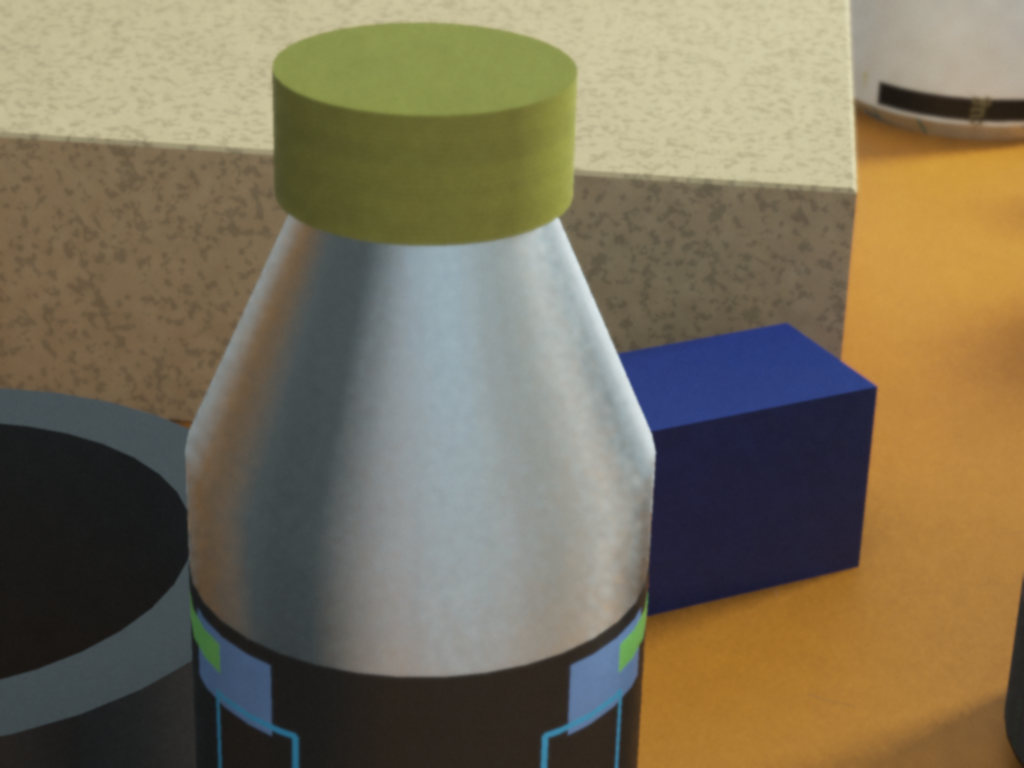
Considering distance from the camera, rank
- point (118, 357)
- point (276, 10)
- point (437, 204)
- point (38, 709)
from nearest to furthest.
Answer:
point (437, 204), point (38, 709), point (118, 357), point (276, 10)

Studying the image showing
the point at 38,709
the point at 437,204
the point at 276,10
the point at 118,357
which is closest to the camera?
the point at 437,204

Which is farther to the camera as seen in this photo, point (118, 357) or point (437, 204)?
point (118, 357)

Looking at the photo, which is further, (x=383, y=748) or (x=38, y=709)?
(x=38, y=709)

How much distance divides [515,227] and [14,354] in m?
0.25

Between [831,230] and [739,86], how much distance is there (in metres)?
0.06

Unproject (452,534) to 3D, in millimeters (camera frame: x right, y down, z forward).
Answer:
(-6, 15, 223)

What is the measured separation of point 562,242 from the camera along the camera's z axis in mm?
233

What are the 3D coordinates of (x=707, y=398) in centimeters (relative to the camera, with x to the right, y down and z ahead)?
(3.3, 0.2, 39.2)

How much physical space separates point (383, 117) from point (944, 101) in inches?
16.77

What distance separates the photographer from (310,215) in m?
0.22

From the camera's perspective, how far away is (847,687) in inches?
14.88

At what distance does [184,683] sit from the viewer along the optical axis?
0.29 metres

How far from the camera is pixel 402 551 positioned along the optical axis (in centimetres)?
22.3

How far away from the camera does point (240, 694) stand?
0.24 metres

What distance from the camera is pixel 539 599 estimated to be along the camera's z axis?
0.23 meters

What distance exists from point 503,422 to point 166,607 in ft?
0.31

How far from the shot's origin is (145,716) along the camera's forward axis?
287 mm

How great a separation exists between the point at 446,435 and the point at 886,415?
0.856 feet

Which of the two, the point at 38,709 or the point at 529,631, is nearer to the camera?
the point at 529,631

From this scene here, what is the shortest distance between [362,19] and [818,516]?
0.17 metres

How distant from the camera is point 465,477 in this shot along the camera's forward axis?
22.3cm

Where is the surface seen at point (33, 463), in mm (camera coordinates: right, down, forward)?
(-73, 12, 352)
